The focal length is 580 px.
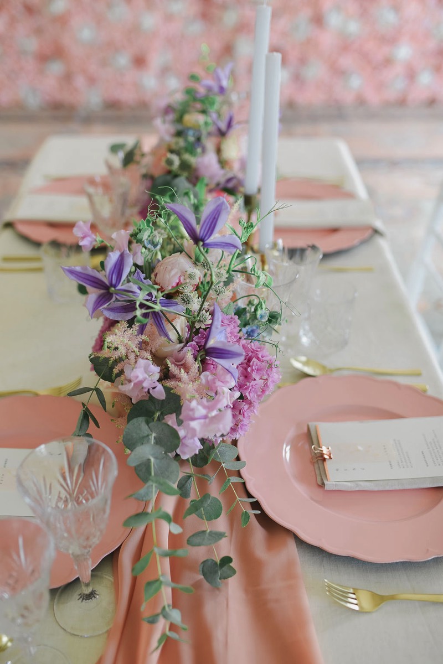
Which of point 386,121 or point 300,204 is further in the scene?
point 386,121

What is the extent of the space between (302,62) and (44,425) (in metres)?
4.16

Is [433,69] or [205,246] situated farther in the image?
[433,69]

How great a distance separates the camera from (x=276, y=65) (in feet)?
3.29

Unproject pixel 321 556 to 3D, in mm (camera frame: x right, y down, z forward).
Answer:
(138, 310, 806)

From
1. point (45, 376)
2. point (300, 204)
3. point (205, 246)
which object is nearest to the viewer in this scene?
point (205, 246)

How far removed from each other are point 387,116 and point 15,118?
113 inches

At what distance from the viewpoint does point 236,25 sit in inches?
166

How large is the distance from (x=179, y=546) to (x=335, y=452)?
0.28 meters

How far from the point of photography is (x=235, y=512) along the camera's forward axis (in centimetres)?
86

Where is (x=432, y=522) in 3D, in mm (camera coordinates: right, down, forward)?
(296, 268, 823)

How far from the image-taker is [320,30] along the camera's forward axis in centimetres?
428

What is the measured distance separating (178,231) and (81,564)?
0.65 metres

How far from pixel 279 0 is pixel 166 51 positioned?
88cm

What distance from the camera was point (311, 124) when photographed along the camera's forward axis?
14.4 feet

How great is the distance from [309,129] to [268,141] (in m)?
3.50

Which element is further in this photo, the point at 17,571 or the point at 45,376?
the point at 45,376

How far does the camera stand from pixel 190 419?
712 millimetres

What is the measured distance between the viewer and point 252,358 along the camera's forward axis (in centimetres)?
84

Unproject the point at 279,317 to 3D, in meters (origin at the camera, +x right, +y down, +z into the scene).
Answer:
(0.09, -0.02, 0.89)

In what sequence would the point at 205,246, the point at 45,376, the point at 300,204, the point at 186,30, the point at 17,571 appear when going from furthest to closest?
1. the point at 186,30
2. the point at 300,204
3. the point at 45,376
4. the point at 205,246
5. the point at 17,571

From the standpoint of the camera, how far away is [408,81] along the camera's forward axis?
15.0ft

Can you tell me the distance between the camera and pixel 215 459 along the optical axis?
900 millimetres
